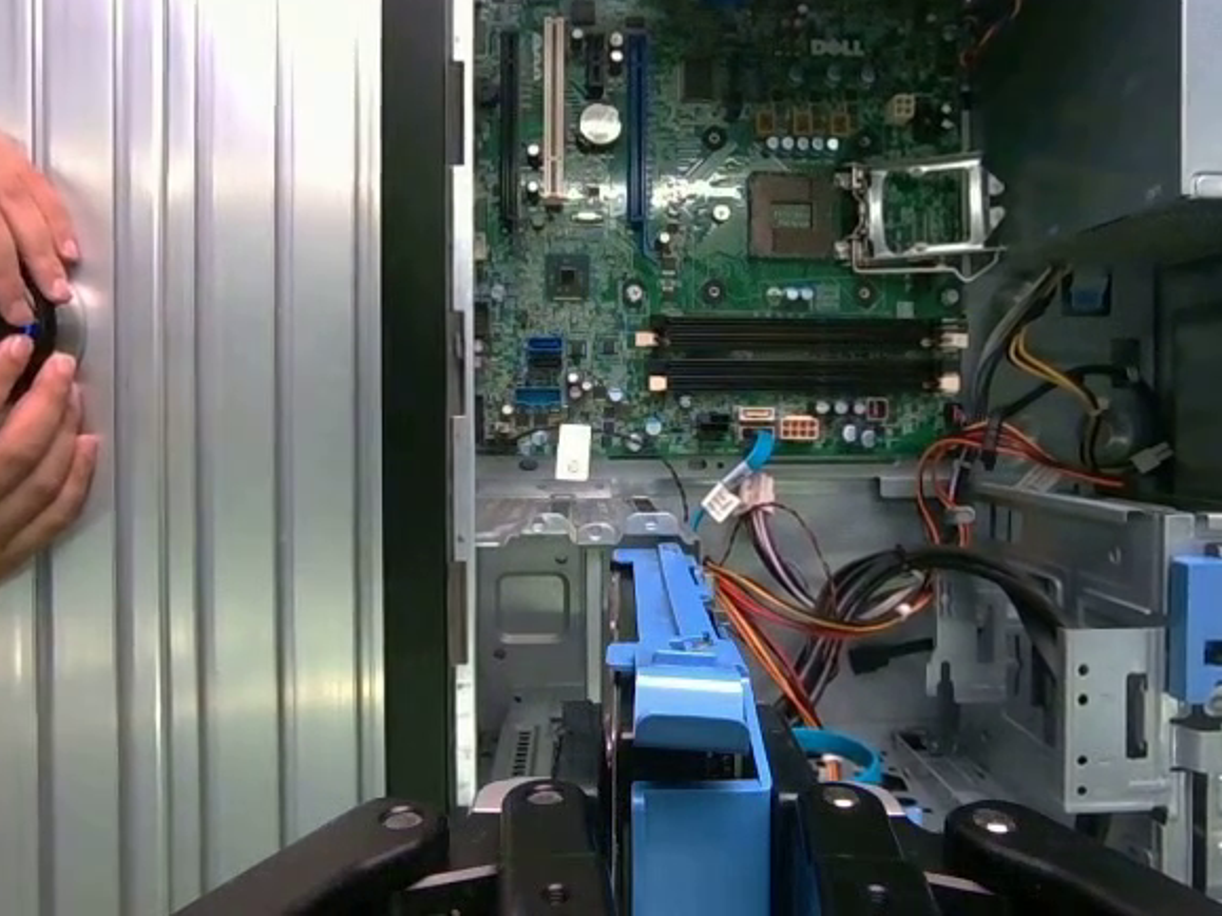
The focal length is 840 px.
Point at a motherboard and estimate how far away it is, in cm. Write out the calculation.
Location: (672, 302)
Edges: (715, 454), (720, 4)
Span in the image = sqrt((720 - 715)^2 + (454 - 4)^2) = 450 px
Actual span ≈ 22.0 cm
Distance from the camera = focal length * actual span / span in the image = 840 * 22.0 / 450 = 41.1 cm
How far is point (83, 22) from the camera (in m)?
0.41
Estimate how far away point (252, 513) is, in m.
0.42
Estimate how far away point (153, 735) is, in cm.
41.5
